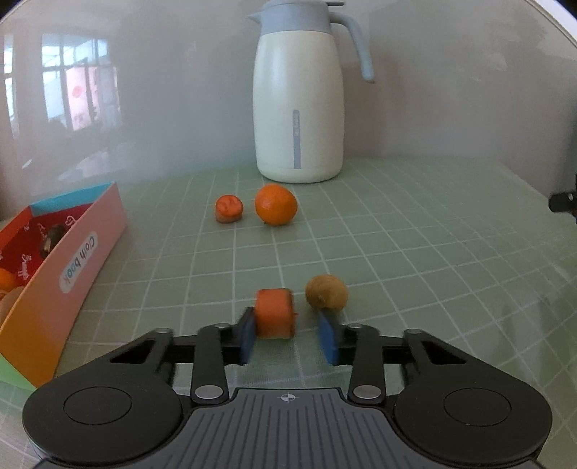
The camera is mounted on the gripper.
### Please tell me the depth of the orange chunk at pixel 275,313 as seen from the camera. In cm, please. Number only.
13.4

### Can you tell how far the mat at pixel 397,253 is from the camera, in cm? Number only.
22.6

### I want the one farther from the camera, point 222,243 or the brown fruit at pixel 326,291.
point 222,243

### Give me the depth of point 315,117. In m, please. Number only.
0.307

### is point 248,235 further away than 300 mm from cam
No.

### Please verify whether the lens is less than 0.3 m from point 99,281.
Yes.

